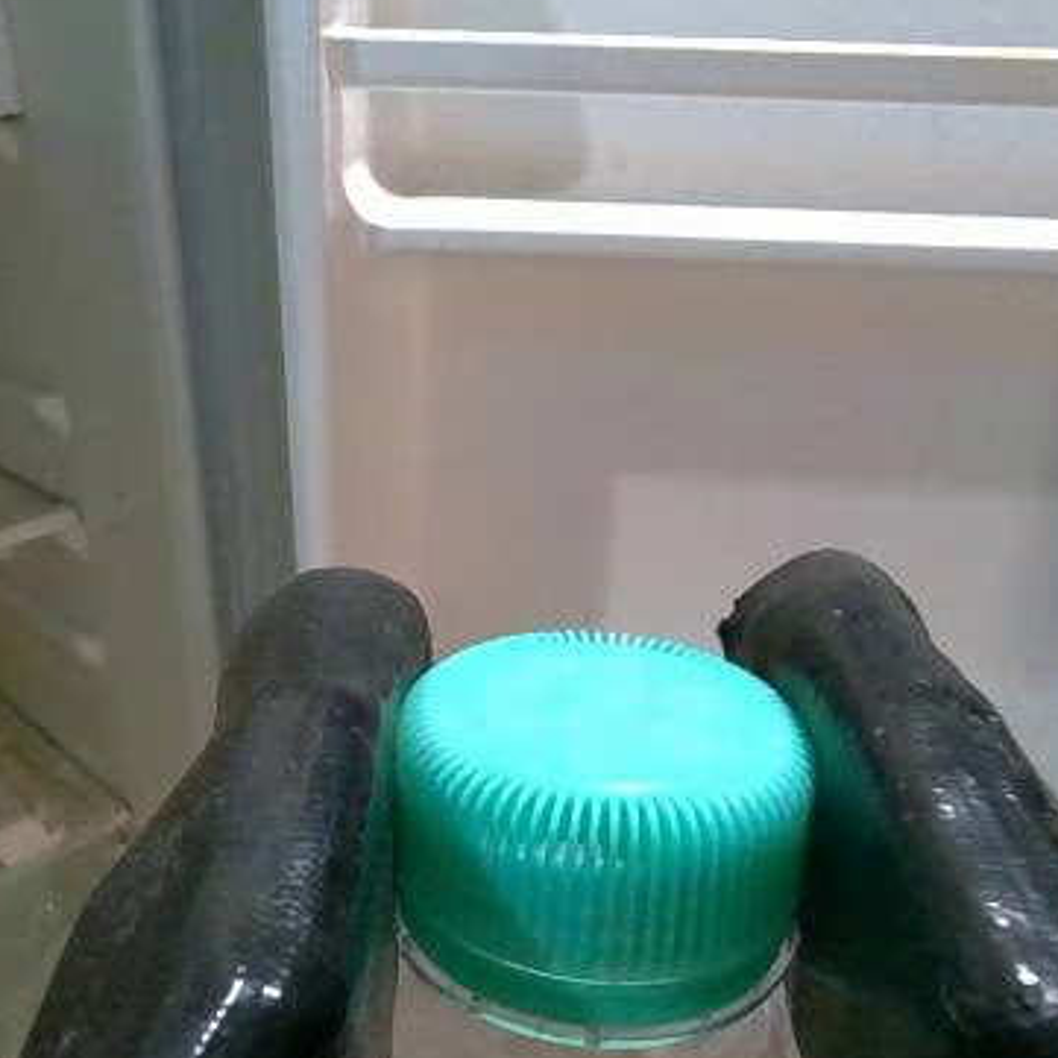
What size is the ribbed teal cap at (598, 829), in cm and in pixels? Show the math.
Actual span: about 2.6 cm
Opposite edges: (399, 810), (801, 850)
Span in the image = sqrt((801 - 399)^2 + (850 - 810)^2) = 404 px
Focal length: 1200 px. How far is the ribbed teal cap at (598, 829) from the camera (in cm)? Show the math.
Distance from the camera = focal length * actual span / span in the image = 1200 * 2.6 / 404 = 7.7 cm
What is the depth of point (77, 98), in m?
0.439
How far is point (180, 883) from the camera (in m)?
0.062
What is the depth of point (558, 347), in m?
0.403
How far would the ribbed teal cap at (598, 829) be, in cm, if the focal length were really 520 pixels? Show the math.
Distance from the camera = focal length * actual span / span in the image = 520 * 2.6 / 404 = 3.3 cm
